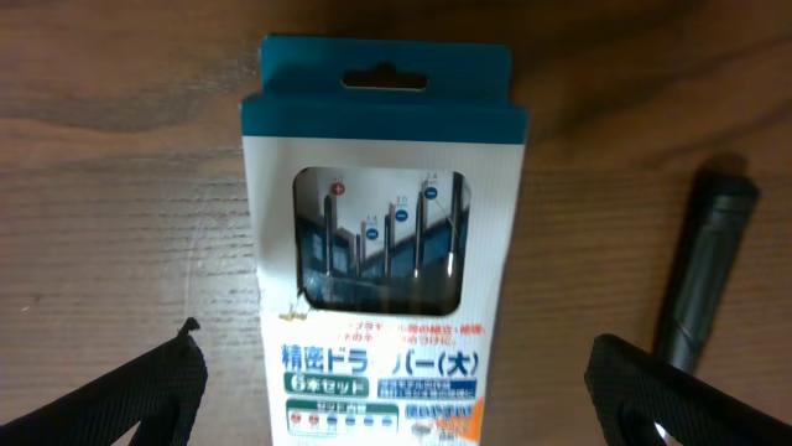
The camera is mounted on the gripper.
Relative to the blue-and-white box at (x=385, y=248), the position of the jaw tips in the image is lower.
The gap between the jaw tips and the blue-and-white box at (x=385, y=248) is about 4 cm.
